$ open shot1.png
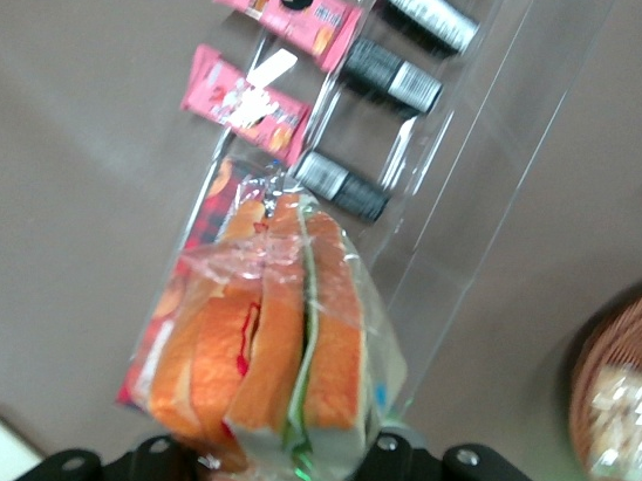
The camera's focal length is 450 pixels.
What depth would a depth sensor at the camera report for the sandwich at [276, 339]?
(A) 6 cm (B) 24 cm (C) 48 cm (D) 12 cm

D

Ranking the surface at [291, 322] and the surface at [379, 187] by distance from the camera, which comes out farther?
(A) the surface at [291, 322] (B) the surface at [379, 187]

B

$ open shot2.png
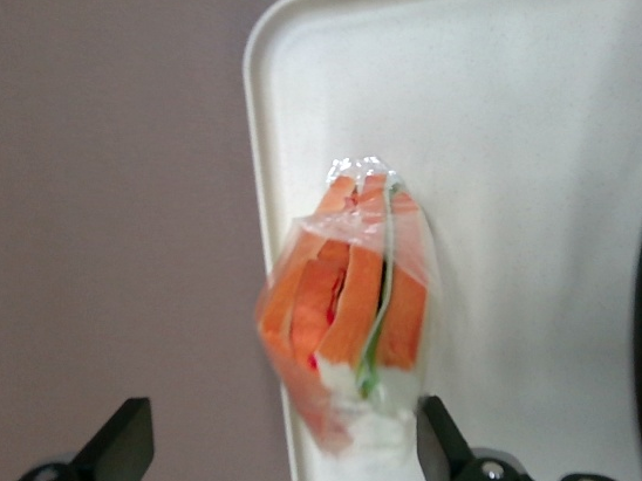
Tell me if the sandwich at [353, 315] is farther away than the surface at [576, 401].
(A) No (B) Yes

A

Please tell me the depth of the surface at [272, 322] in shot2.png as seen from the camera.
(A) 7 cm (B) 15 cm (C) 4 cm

B

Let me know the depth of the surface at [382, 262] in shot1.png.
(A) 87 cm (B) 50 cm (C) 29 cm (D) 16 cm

B

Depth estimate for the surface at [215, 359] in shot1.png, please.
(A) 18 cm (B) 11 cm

B

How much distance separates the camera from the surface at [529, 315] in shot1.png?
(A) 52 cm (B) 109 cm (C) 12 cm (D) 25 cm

A

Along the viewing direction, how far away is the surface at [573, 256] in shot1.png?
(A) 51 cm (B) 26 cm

A

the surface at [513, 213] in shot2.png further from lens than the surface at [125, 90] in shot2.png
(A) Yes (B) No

B

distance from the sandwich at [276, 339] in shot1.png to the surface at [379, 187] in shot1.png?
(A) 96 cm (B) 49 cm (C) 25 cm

C

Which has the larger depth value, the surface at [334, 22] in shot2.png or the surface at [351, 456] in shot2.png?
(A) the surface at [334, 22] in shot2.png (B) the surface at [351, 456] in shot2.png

A

